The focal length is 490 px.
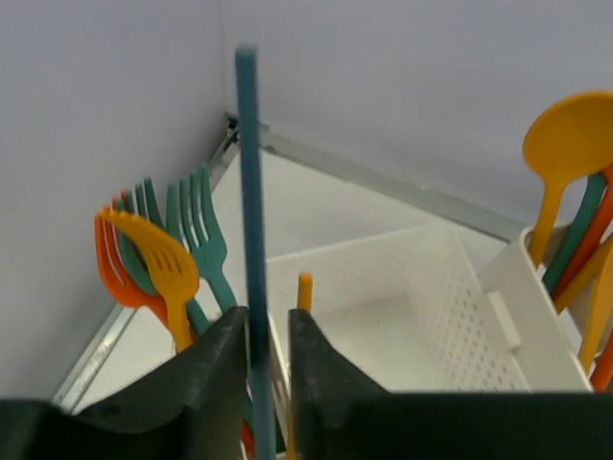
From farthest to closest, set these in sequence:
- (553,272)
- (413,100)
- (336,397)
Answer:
(413,100)
(553,272)
(336,397)

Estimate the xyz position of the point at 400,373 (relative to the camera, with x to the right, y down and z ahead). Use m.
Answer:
(0.065, 0.100, 0.338)

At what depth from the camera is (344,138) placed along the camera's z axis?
17.19 inches

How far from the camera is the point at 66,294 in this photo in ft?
1.045

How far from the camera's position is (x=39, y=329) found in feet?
0.992

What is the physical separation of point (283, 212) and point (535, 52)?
0.208 metres

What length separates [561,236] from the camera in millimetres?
237

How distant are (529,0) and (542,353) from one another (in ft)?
0.658

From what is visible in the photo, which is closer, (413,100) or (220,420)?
(220,420)

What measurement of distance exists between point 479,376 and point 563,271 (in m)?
0.079

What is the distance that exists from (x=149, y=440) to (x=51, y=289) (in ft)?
0.973

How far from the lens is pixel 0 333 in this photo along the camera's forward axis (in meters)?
0.270

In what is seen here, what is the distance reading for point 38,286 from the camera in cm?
28.8

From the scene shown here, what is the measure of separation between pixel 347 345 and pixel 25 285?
210mm

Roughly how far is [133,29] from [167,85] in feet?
0.198

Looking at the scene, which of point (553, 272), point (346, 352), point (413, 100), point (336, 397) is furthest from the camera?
point (413, 100)

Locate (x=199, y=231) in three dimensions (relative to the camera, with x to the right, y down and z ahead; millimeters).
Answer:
(-40, 1, 182)

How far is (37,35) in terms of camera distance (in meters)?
0.226

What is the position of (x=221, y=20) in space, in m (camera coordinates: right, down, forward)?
(-0.067, -0.163, 0.392)

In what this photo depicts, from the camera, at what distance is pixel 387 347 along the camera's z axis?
0.348 meters

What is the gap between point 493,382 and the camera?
0.868ft

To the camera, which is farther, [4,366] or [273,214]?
[273,214]

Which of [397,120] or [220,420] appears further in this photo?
[397,120]
